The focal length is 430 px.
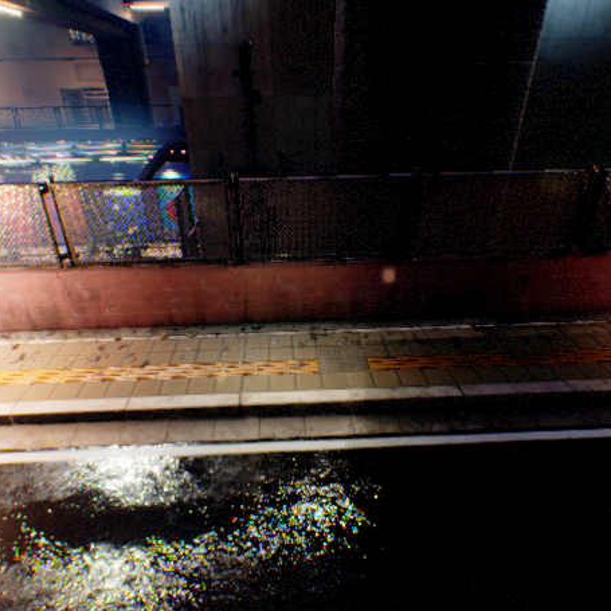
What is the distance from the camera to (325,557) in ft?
11.9

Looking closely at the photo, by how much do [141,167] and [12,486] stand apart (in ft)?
87.2

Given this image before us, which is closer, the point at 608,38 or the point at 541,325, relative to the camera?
the point at 541,325

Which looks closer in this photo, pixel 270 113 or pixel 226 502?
pixel 226 502

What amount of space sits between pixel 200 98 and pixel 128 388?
13084 millimetres

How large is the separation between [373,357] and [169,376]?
281 cm

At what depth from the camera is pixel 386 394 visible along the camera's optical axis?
5332 millimetres

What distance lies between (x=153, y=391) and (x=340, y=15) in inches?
252

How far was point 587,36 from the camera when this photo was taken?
15561mm

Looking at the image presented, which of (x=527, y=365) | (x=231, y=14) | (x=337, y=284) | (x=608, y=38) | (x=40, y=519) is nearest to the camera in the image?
(x=40, y=519)

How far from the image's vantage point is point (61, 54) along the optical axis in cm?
4225

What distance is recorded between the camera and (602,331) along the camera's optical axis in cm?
673

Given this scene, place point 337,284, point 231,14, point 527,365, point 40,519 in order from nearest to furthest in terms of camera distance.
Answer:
point 40,519
point 527,365
point 337,284
point 231,14

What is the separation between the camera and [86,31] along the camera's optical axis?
2715 cm

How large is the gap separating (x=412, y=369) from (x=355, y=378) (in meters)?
0.82

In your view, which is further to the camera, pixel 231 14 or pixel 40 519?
pixel 231 14

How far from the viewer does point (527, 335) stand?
21.8 ft

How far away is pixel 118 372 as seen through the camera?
574 centimetres

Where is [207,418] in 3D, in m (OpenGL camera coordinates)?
(-1.21, -1.41, -5.19)

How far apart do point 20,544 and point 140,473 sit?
1169 mm

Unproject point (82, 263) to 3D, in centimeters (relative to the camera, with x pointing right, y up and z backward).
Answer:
(-326, 58, -623)

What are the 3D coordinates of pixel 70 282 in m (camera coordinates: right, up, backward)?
(-3.53, 0.32, -6.37)

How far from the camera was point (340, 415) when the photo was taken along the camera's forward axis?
207 inches
